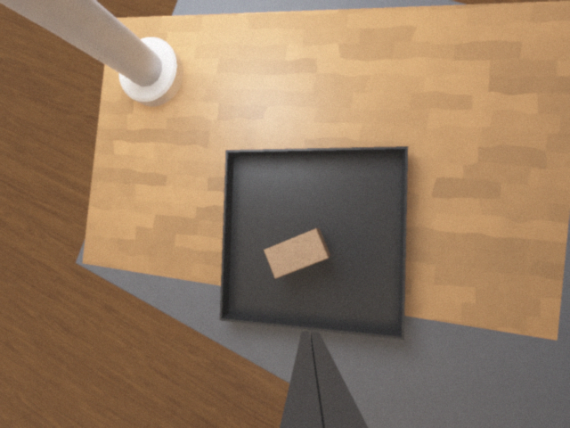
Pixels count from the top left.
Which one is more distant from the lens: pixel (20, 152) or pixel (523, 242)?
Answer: pixel (20, 152)
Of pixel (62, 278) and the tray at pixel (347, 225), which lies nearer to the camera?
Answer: tray at pixel (347, 225)
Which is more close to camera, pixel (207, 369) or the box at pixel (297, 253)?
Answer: box at pixel (297, 253)
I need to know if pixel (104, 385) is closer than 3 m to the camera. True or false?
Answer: true
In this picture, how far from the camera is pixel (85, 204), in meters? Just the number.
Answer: 1.51
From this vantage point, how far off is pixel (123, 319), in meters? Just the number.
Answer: 1.45
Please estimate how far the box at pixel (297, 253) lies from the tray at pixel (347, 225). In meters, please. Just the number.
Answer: 0.08
